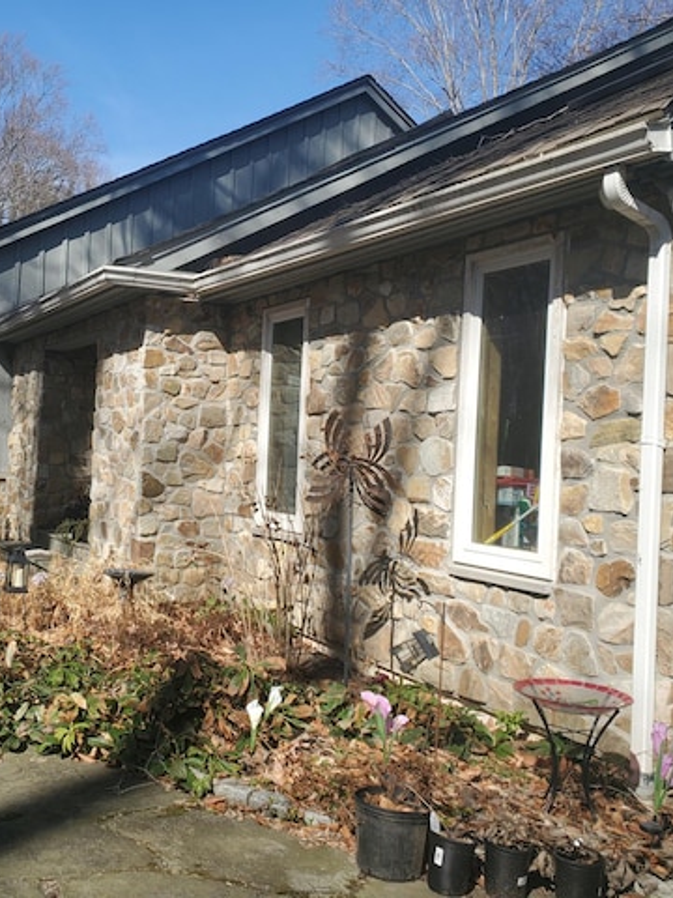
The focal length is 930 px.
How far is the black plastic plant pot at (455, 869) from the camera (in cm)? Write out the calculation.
Endpoints: (444, 834), (444, 897)
True size: about 22.7 cm
Apparent size = 897 - 834 = 63 px
Depth = focal length * true size / apparent size = 930 * 22.7 / 63 = 335.1 cm
